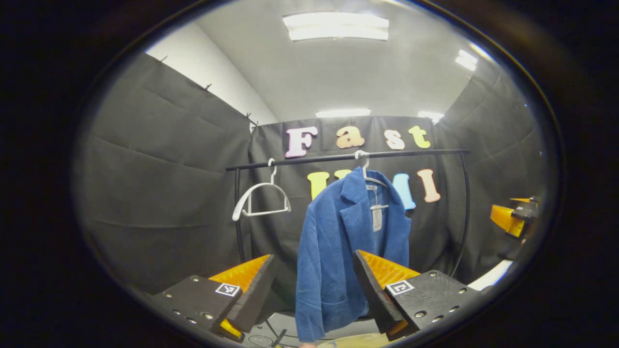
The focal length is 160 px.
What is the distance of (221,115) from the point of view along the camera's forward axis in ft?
3.370

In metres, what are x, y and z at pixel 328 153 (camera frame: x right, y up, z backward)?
(0.160, 0.210, -1.254)

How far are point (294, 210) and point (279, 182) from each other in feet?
0.936

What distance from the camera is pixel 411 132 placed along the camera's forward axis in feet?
3.925

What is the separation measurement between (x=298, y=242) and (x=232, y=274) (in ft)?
3.177

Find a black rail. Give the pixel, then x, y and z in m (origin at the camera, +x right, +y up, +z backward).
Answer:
(309, 159), at (0.002, 0.061, -0.511)

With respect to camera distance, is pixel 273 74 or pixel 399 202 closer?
pixel 399 202

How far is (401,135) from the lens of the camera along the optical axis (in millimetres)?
1204

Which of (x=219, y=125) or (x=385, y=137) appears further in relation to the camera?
(x=385, y=137)

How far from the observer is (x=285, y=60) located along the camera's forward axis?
1467mm

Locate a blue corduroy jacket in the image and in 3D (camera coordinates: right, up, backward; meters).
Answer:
[339, 246], at (0.072, -0.193, -0.332)

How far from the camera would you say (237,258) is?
0.871 metres

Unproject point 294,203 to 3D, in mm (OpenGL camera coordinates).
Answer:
(-104, -228, -1097)

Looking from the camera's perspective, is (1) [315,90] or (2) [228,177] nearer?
(2) [228,177]

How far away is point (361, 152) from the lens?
0.476 metres

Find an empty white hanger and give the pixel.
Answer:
(261, 197)

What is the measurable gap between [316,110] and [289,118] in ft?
2.034

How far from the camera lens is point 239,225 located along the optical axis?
1.706ft

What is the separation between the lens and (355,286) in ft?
1.023

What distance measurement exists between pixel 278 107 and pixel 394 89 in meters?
2.176
